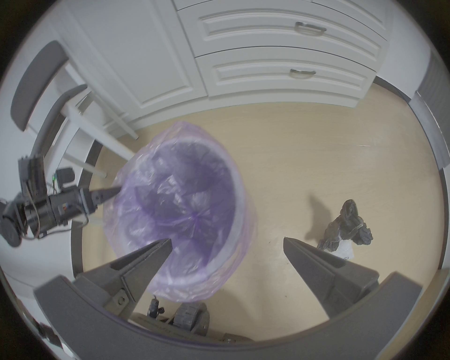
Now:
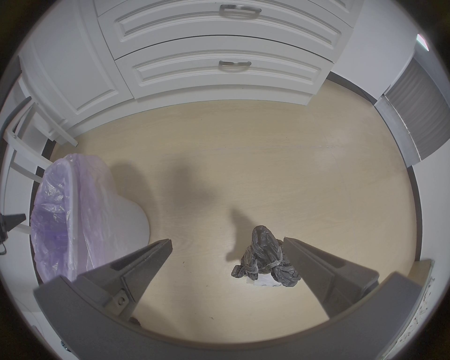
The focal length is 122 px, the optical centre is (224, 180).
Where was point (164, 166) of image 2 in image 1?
[247, 158]
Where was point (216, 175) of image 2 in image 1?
[295, 167]
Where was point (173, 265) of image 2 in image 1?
[259, 245]
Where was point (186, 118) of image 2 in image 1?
[259, 117]
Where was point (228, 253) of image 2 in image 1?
[307, 233]
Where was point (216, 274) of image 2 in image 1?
hidden
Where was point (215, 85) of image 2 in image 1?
[282, 89]
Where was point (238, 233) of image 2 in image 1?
[315, 216]
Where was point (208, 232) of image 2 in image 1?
[292, 214]
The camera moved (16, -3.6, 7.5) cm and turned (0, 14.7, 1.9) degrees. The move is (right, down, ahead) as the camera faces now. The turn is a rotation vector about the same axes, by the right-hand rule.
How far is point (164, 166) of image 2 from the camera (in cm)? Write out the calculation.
Match in image 1: (247, 158)
Lens distortion: too large to triangulate
Estimated depth ≈ 36.3 cm
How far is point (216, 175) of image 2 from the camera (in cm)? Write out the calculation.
Match in image 1: (295, 167)
Lens distortion: too large to triangulate
Estimated depth ≈ 35.6 cm
